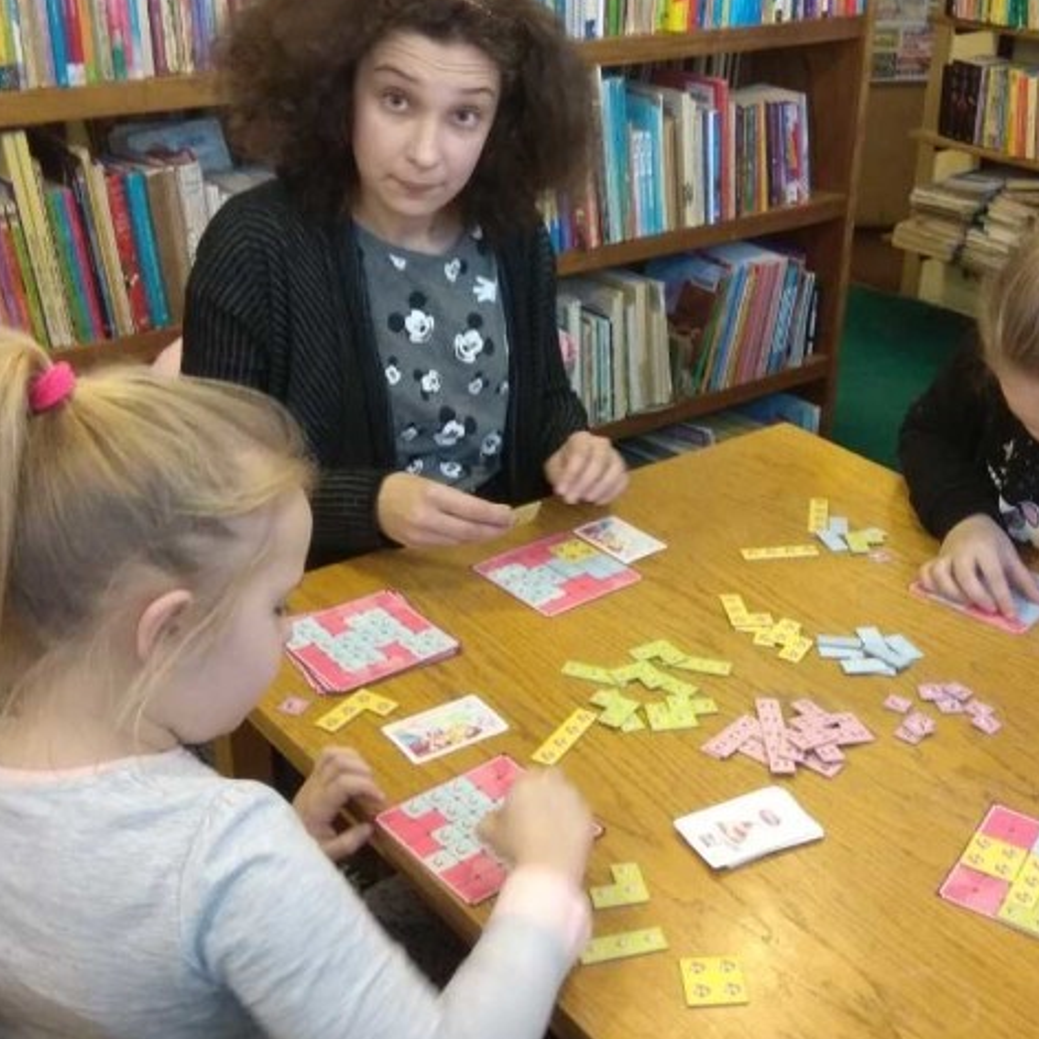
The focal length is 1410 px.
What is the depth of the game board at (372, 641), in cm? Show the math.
Endpoints: (293, 664), (431, 620)
Physical span: about 15.1 cm
Span in pixels = sqrt((431 - 293)^2 + (664 - 620)^2) = 145 px
Distance = focal length * physical span / span in pixels = 1410 * 15.1 / 145 = 146.8 cm
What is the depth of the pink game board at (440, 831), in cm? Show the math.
Endpoints: (385, 834), (521, 768)
Physical span: about 13.0 cm
Span in pixels = sqrt((521 - 385)^2 + (834 - 768)^2) = 151 px
Distance = focal length * physical span / span in pixels = 1410 * 13.0 / 151 = 121.4 cm
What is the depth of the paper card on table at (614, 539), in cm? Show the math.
Endpoints: (573, 533), (665, 549)
Physical span: about 11.4 cm
Span in pixels = sqrt((665 - 573)^2 + (549 - 533)^2) = 93 px
Distance = focal length * physical span / span in pixels = 1410 * 11.4 / 93 = 172.8 cm
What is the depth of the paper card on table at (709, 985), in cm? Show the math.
Endpoints: (681, 982), (745, 982)
Physical span: about 4.8 cm
Span in pixels = 745 - 681 = 64 px
Distance = focal length * physical span / span in pixels = 1410 * 4.8 / 64 = 105.8 cm
